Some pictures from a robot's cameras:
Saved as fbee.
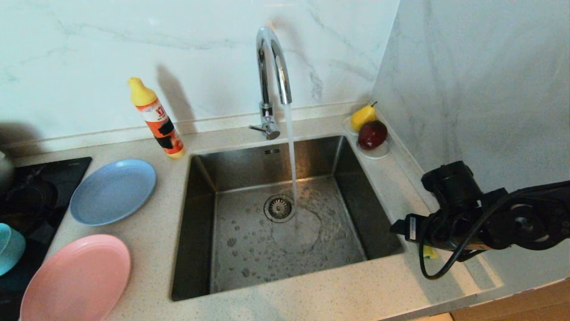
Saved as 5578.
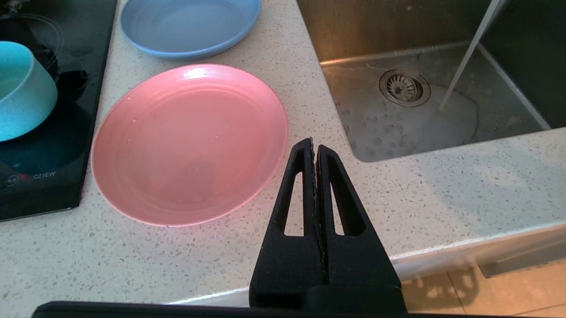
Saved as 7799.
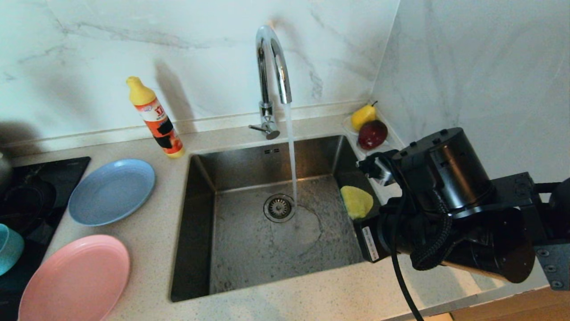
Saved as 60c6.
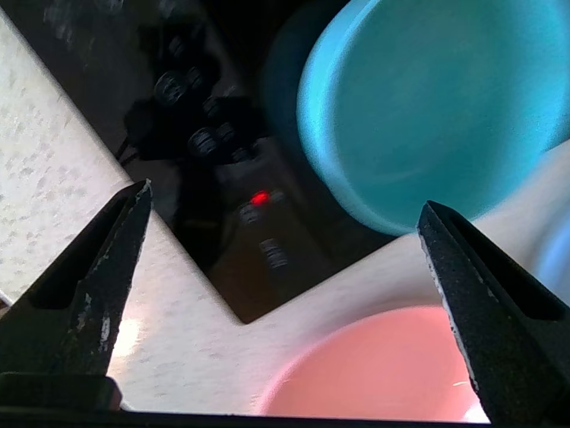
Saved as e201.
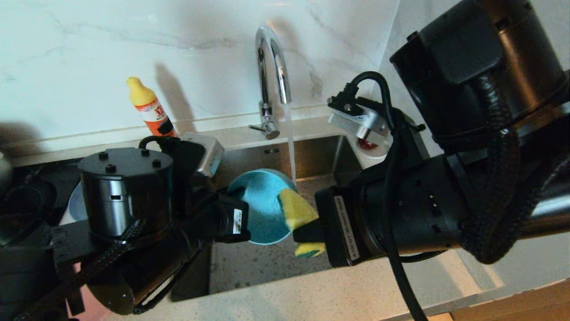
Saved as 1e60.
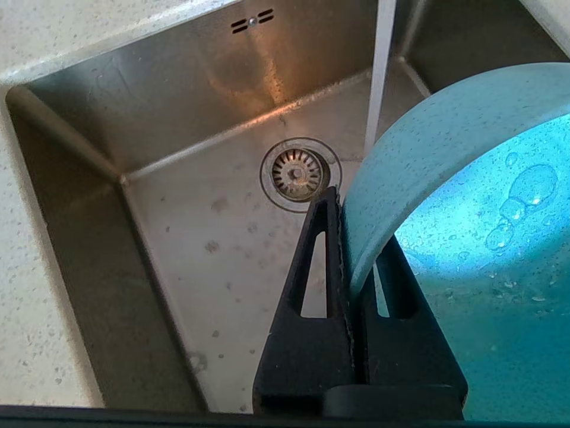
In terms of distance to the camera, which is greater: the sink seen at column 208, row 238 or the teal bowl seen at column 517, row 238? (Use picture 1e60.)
The sink is further away.

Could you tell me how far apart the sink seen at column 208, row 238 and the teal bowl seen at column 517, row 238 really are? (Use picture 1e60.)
Just about 44.7 cm.

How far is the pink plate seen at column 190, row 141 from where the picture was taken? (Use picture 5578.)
I'd say 31.7 cm.

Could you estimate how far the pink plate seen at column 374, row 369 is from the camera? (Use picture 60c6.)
The pink plate seen at column 374, row 369 sits about 27.7 cm away.

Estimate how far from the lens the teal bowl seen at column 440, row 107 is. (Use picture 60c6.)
Roughly 20.6 cm.

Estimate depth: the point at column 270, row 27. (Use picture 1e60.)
The depth is 46.0 cm.

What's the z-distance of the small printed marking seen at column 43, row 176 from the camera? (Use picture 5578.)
29.9 cm, roughly.

